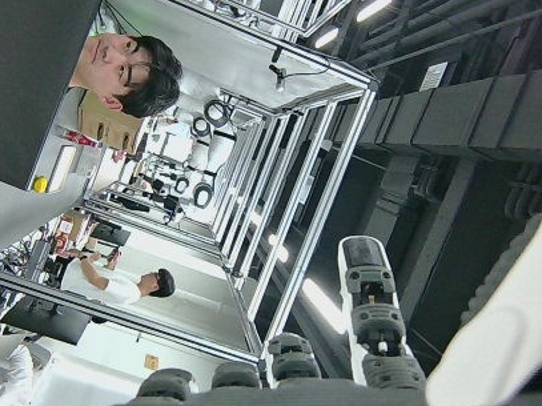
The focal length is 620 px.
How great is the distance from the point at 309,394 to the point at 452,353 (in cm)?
3.4

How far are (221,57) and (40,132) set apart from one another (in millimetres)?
2365

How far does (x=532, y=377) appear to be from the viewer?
0.095 m

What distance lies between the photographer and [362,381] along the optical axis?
0.698 ft

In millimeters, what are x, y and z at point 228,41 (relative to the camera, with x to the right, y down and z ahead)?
(-174, -655, 2535)

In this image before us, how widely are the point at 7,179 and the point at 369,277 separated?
548 millimetres

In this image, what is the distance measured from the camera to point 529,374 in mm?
95

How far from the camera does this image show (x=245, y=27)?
88.61 inches

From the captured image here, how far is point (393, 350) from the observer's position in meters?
0.220

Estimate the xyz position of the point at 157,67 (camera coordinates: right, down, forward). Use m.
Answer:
(-0.261, -0.313, 1.428)

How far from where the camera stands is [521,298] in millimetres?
102

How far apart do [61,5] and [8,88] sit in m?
0.110

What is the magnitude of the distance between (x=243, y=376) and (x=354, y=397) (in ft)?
0.260

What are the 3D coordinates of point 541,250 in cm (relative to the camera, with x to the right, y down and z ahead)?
(4.6, 0.8, 10.6)

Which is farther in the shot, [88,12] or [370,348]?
[88,12]

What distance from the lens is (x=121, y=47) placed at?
1.390 metres

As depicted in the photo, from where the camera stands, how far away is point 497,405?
9.5 centimetres

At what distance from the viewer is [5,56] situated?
2.250 ft

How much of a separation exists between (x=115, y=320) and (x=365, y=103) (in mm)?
1224
